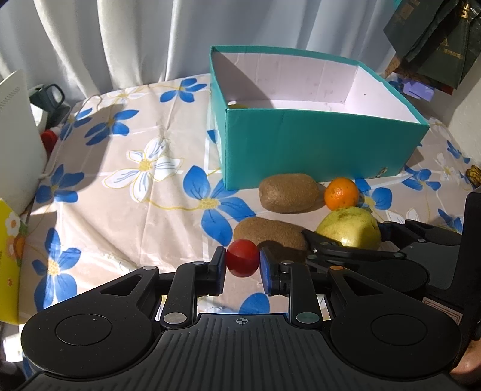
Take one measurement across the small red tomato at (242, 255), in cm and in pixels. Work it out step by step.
Actual size ≈ 2.4 cm
Opposite edges: (242, 239), (242, 277)
Size in the image = 277 − 239 = 38 px
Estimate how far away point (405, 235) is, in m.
0.163
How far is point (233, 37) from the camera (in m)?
0.397
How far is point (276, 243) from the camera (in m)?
0.190
